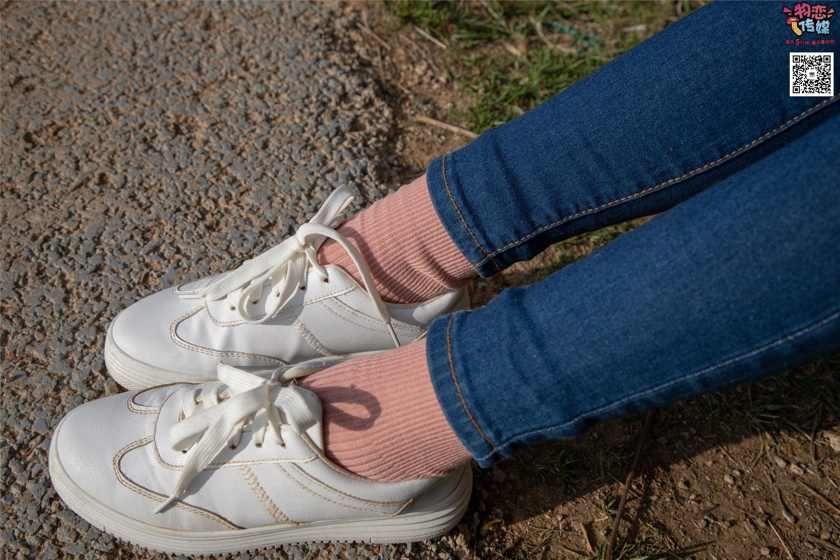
[request] Estimate depth: the white sneaker @ [266, 316]. In inches, please.
[reply] 18.3
[request] Who's farther from the camera here, the white shoelace @ [292, 267] or the pink ribbed sock @ [386, 417]?
[reply] white shoelace
[request] What width must the gripper clear to close on the pink ribbed sock @ [386, 417]? In inches, please.
[reply] 3.3
[request] narrower than 6.1 inches, the white sneaker @ [266, 316]?
[reply] yes
[request] I'd like to know the distance between the white shoelace @ [292, 267] and the white sneaker @ [266, 316]. In inches, please.
[reply] 1.4
